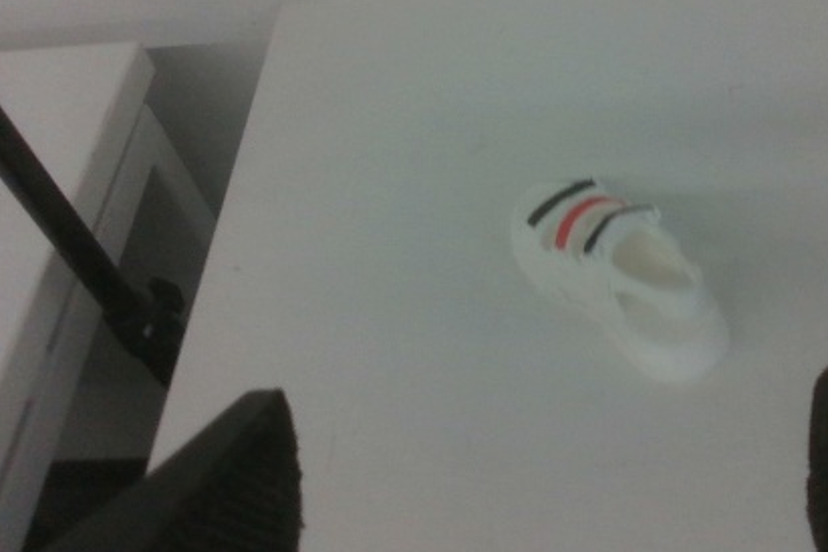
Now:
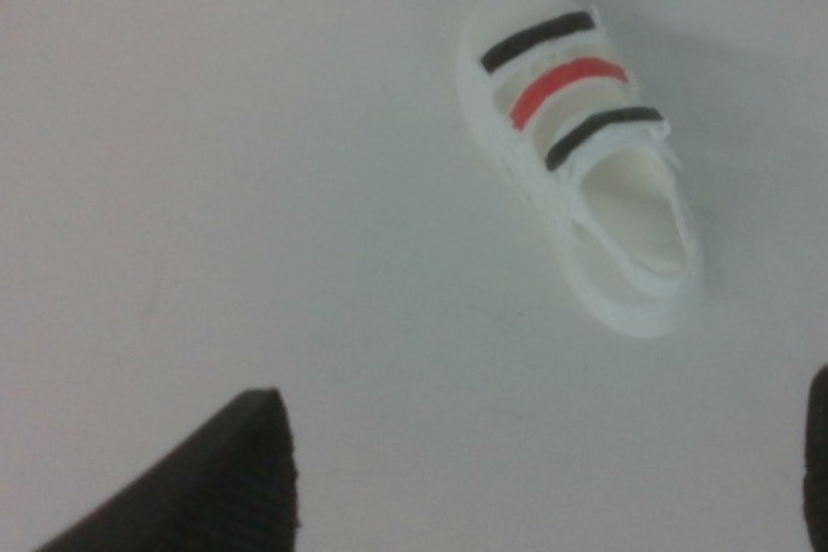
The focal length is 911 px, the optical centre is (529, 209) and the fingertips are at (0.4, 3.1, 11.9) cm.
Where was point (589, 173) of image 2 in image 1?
[615, 251]
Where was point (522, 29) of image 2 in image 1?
[548, 198]
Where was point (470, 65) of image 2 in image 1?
[520, 230]
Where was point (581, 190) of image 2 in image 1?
[613, 263]
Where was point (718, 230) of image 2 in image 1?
[730, 304]
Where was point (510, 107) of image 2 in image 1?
[553, 240]
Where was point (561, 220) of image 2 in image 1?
[607, 298]
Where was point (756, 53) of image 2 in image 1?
[720, 192]
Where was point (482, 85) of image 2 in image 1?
[531, 238]
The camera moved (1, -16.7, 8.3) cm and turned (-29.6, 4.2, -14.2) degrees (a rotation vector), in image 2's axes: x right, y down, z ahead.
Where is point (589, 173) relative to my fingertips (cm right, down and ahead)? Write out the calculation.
Match in image 1: (615, 251)
Lens distortion: small
Corrected for the turn = (615, 251) rotated by (29.6, -4.2, 14.2) degrees = (602, -233)
Parallax in y = -233 - 173 = -406 px
Pixels from centre = -233 - 209 = -442 px
Depth = (focal length * move down - pixels from centre * move ahead) / parallax = (911 * (-16.7) - (-442) * 8.3) / (-406) = (-15213.7 - (-3668.6)) / (-406) = -11545.1 / (-406) = 28.4 cm
Right of the camera = (x - centre x) * depth / focal length = (589 - 529) * 28.4 / 911 = 1.9 cm
Down from the camera = (y - centre y) * depth / focal length = (173 - 209) * 28.4 / 911 = -1.1 cm
Offset = (right, down, depth) - fingertips = (1.9, -1.1, 28.4) - (0.4, 3.1, 11.9) = (1.5, -4.2, 16.5) cm
Between the fingers? no
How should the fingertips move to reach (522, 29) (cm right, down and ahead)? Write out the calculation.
Match in image 1: (548, 198)
Lens distortion: small
Corrected for the turn = (548, 198) rotated by (29.6, -4.2, 14.2) degrees = (546, -321)
Parallax in y = -321 - 29 = -350 px
Pixels from centre = -321 - 209 = -530 px
Depth = (focal length * move down - pixels from centre * move ahead) / parallax = (911 * (-16.7) - (-530) * 8.3) / (-350) = (-15213.7 - (-4399)) / (-350) = -10814.7 / (-350) = 30.9 cm
Right of the camera = (x - centre x) * depth / focal length = (522 - 529) * 30.9 / 911 = -0.2 cm
Down from the camera = (y - centre y) * depth / focal length = (29 - 209) * 30.9 / 911 = -6.1 cm
Offset = (right, down, depth) - fingertips = (-0.2, -6.1, 30.9) - (0.4, 3.1, 11.9) = (-0.6, -9.2, 19.0) cm
Between the fingers? no
